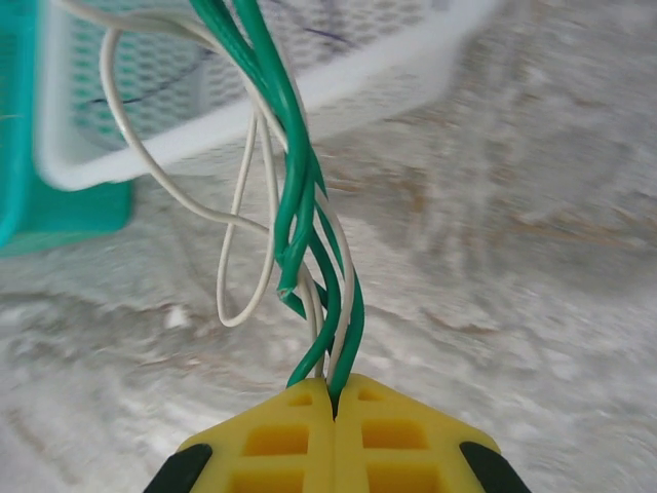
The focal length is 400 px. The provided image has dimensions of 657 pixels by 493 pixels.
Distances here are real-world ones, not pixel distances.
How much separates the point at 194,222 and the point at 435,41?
0.231 metres

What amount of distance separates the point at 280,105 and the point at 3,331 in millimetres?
476

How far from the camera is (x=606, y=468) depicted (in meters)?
0.181

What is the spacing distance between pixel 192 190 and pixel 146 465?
211 mm

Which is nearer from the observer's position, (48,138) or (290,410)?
(290,410)

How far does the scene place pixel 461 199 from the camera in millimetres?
228

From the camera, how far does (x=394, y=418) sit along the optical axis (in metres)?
0.072

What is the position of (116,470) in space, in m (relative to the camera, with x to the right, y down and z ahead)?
(-0.165, 0.173, 0.307)

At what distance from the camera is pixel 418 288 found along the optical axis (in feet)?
0.757

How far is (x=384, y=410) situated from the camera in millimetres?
74

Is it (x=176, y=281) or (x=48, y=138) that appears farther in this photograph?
(x=176, y=281)

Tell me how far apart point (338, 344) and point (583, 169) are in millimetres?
184

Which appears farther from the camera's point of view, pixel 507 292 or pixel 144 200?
pixel 144 200

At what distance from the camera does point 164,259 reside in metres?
0.321

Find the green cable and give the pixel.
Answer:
[293,205]

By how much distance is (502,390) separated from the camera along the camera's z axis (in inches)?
8.01

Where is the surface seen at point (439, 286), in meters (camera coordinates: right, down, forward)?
(0.062, 0.022, 0.226)

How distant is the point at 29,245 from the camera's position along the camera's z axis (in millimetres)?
333
